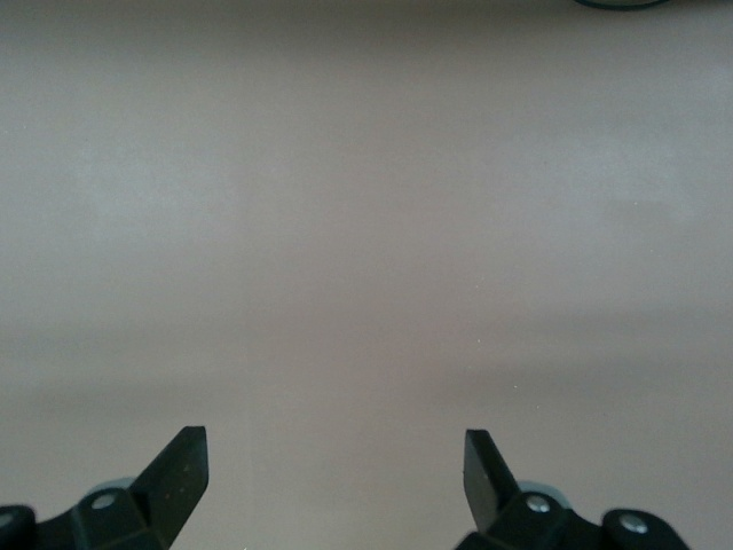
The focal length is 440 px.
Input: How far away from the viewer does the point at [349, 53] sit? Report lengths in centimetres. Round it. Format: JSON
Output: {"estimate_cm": 54}
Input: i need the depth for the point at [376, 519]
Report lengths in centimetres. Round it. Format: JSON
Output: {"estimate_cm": 60}
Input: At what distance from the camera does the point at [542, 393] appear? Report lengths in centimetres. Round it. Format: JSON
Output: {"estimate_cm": 59}
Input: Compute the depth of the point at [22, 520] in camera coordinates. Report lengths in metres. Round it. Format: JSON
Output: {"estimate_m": 0.10}
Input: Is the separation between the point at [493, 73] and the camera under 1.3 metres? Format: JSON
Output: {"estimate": true}
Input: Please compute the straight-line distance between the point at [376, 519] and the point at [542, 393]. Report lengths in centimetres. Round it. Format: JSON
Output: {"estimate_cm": 28}
